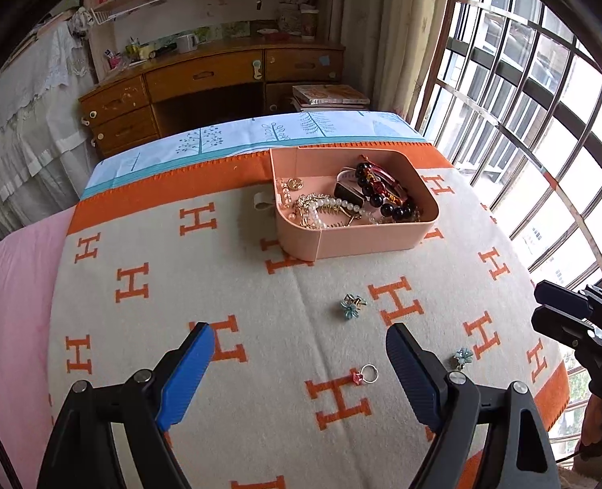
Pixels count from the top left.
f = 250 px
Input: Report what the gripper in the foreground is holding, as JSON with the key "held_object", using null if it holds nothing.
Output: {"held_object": null}
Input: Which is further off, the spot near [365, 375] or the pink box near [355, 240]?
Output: pink box
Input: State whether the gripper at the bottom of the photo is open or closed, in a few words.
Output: Open
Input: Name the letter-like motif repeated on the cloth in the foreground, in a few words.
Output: Orange letter H shapes
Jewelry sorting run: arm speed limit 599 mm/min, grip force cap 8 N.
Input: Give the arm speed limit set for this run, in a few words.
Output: 599 mm/min
